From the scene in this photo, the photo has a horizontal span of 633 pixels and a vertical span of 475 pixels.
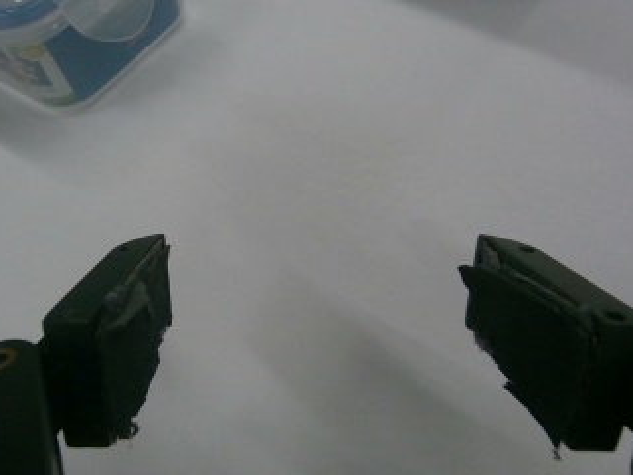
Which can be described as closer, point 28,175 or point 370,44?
point 28,175

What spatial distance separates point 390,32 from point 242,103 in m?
0.079

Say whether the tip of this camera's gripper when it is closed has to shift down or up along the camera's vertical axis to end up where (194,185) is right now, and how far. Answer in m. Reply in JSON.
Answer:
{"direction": "up", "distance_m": 0.028}

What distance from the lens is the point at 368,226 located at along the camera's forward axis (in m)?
0.158

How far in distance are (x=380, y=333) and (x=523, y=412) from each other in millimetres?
48

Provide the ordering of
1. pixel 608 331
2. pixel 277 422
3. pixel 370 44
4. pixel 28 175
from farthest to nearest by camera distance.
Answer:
pixel 370 44 > pixel 28 175 > pixel 277 422 > pixel 608 331

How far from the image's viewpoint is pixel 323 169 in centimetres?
16.6

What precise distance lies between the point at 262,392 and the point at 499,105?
14.9cm

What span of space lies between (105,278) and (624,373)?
3.40 inches

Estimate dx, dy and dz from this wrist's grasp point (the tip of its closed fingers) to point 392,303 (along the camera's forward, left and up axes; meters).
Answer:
(0.033, -0.026, -0.014)

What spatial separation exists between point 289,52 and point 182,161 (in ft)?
0.236

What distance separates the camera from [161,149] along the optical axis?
16.5 cm

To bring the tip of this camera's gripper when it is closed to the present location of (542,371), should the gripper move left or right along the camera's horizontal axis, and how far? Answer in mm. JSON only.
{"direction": "right", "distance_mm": 40}

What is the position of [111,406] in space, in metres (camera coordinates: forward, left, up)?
(0.066, 0.033, -0.027)

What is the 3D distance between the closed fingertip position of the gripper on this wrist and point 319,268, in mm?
37

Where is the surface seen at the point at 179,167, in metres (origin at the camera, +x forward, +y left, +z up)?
(0.162, 0.053, 0.027)

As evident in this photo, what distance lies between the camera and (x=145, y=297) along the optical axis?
81 millimetres

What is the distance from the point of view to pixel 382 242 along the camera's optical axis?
6.12 inches

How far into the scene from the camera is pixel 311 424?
0.128 meters

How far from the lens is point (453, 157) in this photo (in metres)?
0.173

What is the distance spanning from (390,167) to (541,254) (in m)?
0.087

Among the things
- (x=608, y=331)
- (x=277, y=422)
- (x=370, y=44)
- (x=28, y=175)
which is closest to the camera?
(x=608, y=331)

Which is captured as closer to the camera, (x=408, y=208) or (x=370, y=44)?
(x=408, y=208)

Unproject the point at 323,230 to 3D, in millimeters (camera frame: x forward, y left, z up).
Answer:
(156, -2, 2)

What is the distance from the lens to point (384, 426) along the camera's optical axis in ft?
0.426

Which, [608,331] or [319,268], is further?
[319,268]

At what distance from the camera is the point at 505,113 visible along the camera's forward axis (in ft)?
0.604
